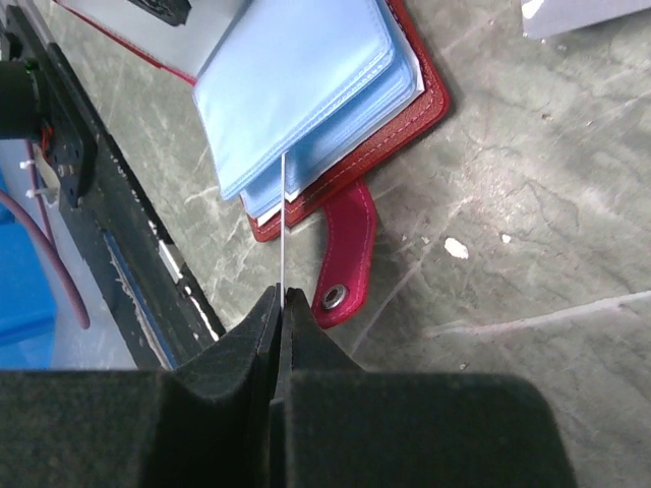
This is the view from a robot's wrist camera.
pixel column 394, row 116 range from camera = 13.3 centimeters
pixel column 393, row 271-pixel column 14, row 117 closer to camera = Pixel column 393, row 271
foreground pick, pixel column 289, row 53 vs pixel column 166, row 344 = Pixel column 289, row 53
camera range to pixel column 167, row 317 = 28.3 centimeters
